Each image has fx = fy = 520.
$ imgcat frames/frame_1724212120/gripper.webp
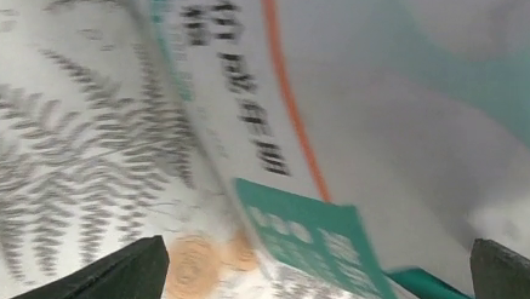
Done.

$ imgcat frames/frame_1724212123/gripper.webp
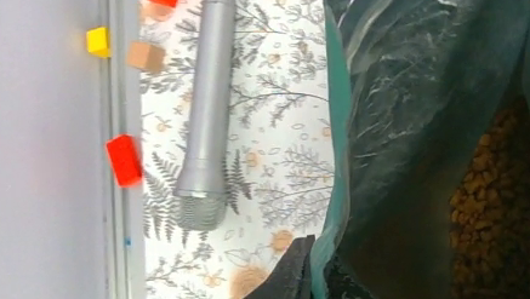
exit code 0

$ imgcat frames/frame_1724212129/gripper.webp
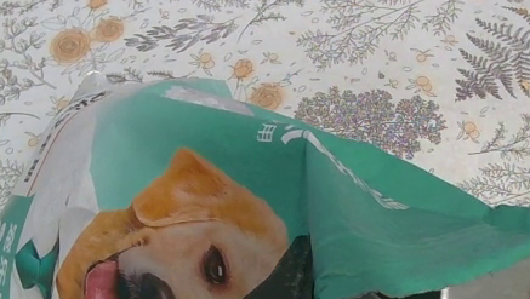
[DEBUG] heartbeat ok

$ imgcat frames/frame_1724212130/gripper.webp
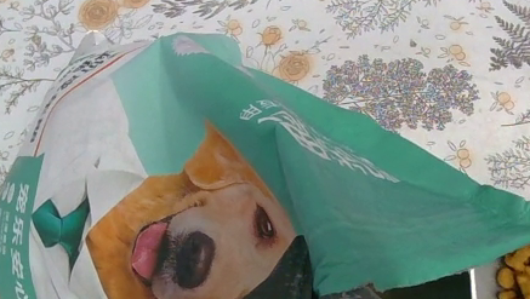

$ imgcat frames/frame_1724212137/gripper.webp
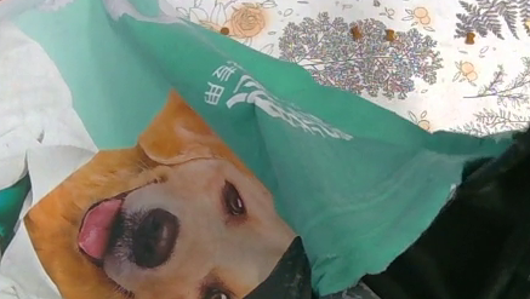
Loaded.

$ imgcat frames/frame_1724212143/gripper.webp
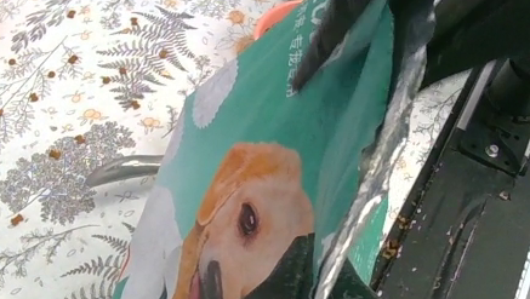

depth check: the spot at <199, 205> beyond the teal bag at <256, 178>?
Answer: yes
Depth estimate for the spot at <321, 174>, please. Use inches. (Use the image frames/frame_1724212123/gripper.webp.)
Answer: roughly 18 inches
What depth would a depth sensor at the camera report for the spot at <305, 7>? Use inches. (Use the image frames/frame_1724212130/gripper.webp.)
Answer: roughly 19 inches
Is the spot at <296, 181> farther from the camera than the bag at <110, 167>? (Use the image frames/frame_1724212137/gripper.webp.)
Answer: no
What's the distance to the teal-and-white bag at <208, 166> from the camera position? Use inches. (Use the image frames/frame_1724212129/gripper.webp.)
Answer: roughly 8 inches
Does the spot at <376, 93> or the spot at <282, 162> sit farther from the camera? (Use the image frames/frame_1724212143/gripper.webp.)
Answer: the spot at <282, 162>
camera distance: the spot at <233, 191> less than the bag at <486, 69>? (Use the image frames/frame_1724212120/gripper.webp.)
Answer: no
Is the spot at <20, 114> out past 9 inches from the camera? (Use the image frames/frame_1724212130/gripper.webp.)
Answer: yes
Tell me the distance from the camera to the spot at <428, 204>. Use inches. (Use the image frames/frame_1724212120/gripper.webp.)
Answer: roughly 6 inches
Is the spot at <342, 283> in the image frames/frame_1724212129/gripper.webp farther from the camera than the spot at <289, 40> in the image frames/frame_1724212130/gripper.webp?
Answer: no
